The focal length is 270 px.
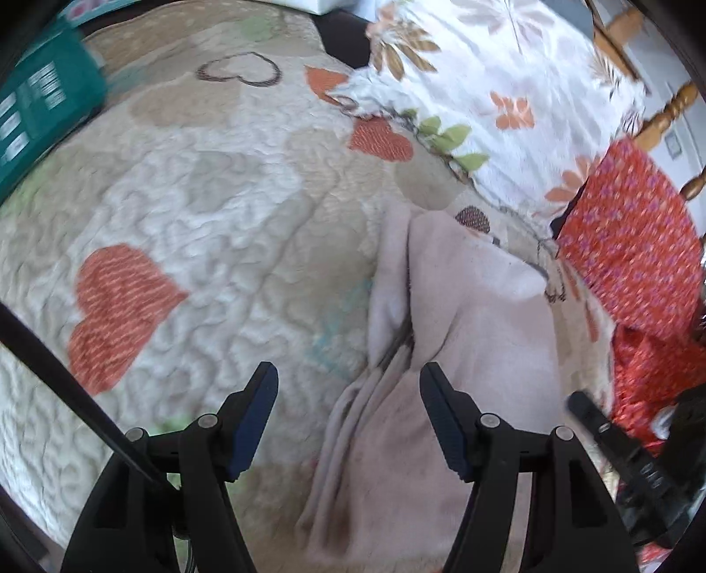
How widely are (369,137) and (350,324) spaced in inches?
8.67

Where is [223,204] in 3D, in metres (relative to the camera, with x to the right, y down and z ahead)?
(-0.089, -0.065, 0.171)

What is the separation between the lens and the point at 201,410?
0.405 ft

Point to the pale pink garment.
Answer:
(463, 352)

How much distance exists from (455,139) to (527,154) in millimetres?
109

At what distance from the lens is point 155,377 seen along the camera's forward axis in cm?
11.5

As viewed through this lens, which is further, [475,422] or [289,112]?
[289,112]

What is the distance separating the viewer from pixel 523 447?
0.201 feet

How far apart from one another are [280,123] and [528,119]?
1.064 feet

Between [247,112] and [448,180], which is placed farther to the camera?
[448,180]

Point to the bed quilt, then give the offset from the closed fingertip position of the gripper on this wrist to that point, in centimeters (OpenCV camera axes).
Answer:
(198, 198), offset (-10.8, -10.5, 3.4)

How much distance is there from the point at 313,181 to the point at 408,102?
7.90 inches

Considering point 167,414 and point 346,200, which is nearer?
point 167,414

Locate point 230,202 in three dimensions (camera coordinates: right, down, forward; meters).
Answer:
(-0.085, -0.067, 0.174)

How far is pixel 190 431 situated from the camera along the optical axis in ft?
0.208

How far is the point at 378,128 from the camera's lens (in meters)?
0.289

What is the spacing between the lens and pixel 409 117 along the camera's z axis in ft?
0.988

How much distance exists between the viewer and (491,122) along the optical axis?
27.0 cm

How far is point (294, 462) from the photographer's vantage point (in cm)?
13.5
